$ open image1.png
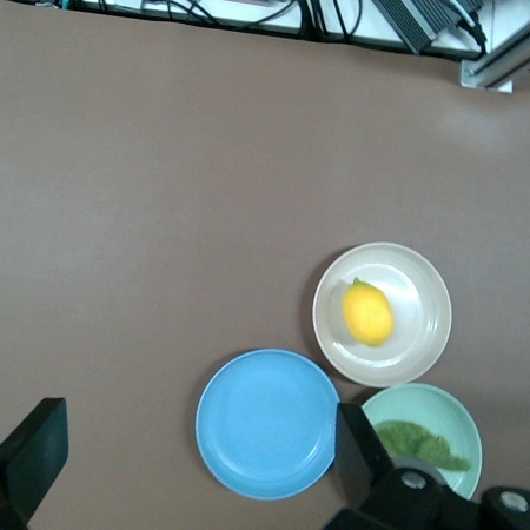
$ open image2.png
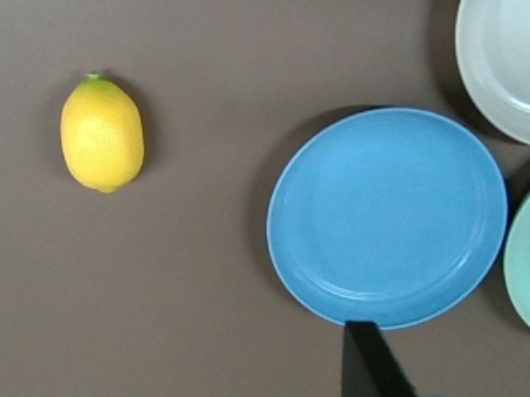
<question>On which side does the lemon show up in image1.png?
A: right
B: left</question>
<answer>A: right</answer>
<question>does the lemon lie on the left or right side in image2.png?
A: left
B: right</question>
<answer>A: left</answer>
